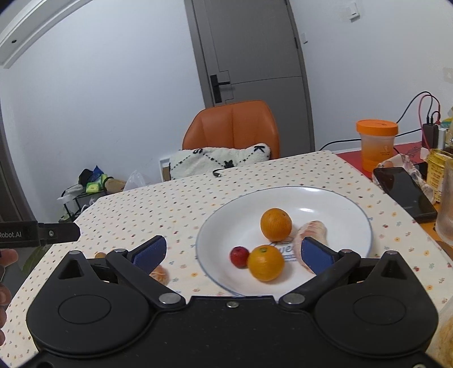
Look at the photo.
Give me the width of the large orange located at (265, 262), please. I need it in centimeters. Answer in a sentence.
The breadth of the large orange located at (265, 262) is about 3.7 centimeters.
Which one is closer to the lens, the plate or the small red fruit, in this image? Answer in a sentence.
Checking the plate against the small red fruit, the one with less depth is the small red fruit.
